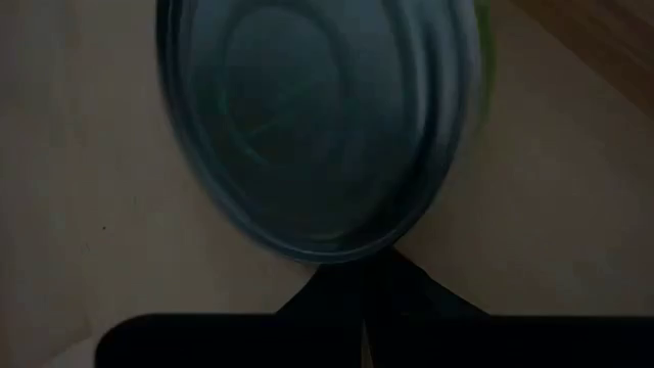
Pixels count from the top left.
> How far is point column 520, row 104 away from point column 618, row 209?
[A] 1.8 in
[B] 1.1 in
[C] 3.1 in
[A] 1.8 in
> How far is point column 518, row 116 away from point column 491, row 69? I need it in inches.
0.9 in
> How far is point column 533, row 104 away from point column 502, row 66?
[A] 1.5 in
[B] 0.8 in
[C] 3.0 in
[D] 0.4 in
[B] 0.8 in
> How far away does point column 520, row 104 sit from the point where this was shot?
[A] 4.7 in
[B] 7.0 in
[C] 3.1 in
[A] 4.7 in
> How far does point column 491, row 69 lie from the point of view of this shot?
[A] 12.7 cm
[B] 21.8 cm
[A] 12.7 cm
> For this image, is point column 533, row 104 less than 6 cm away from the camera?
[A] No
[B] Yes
[A] No
